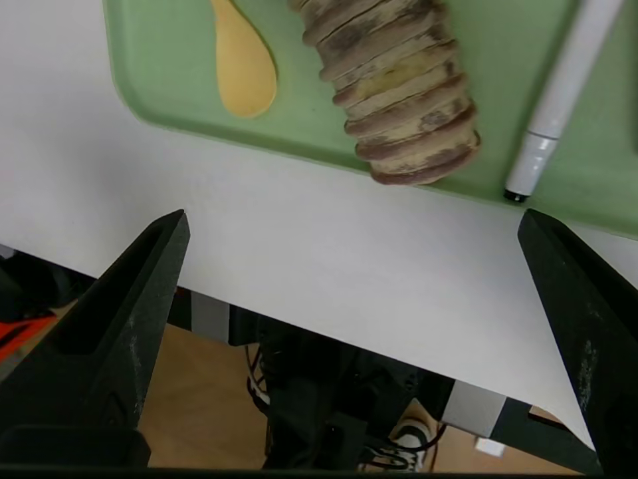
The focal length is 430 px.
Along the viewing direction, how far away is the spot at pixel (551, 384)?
About 27.9 centimeters
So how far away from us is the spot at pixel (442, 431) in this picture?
About 49.1 centimeters
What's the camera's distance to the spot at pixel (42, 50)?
About 31.1 centimeters
